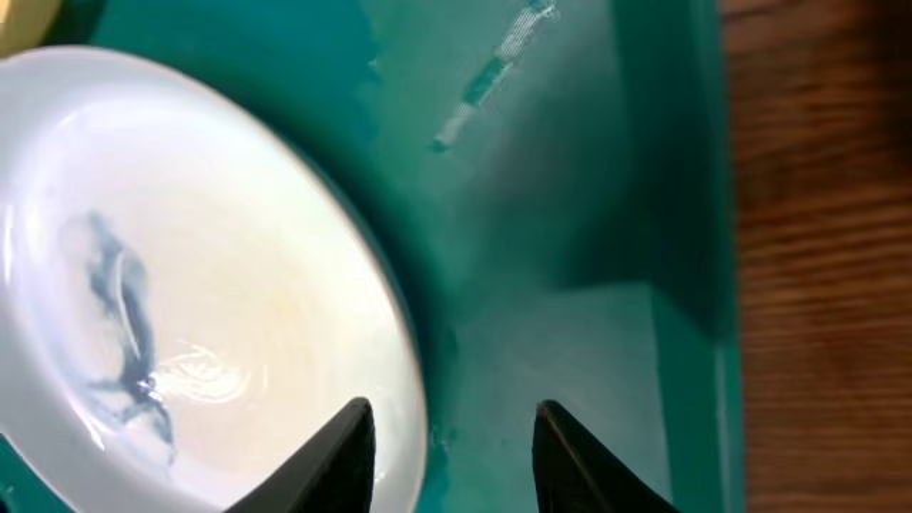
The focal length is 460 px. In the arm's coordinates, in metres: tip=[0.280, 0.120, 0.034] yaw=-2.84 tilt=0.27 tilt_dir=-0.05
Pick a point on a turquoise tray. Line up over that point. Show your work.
Turquoise tray: pixel (508, 121)
Going straight down, the gripper lands at: (487, 334)
Gap right in the picture ≈ 0.002 m
Gap up in the picture ≈ 0.058 m
Picture right, in the arm's axes = (cos(yaw), sin(yaw)) = (cos(-2.84), sin(-2.84)) = (-0.955, -0.297)
Picture up, in the arm's axes = (-sin(yaw), cos(yaw)) = (0.297, -0.955)
Move = gap right × picture right + gap up × picture up = 0.002 × (-0.955, -0.297) + 0.058 × (0.297, -0.955) = (0.015, -0.056) m
Target = tip + move = (0.280, 0.120) + (0.015, -0.056) = (0.295, 0.064) m
Distance to move = √(0.015² + (-0.056)²) = 0.058 m
Lined up before the move (within 0.02 m)? 0.058 ≥ 0.02, so no
